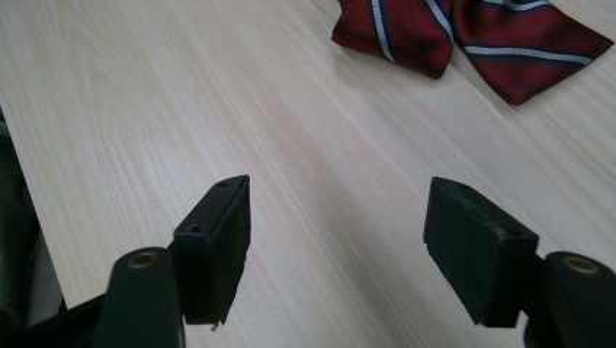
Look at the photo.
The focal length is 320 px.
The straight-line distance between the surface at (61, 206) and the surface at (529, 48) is 277 millimeters.
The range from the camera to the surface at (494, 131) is 163 millimeters.
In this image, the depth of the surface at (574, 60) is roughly 157 millimeters.
